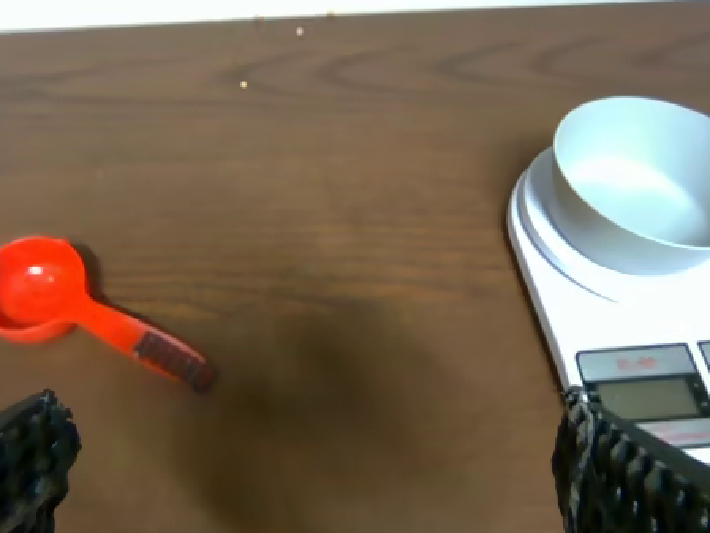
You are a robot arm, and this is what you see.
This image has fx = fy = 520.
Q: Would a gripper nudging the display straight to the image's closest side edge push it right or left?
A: right
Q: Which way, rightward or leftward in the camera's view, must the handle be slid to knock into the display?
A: rightward
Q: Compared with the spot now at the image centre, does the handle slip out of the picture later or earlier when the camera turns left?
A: later
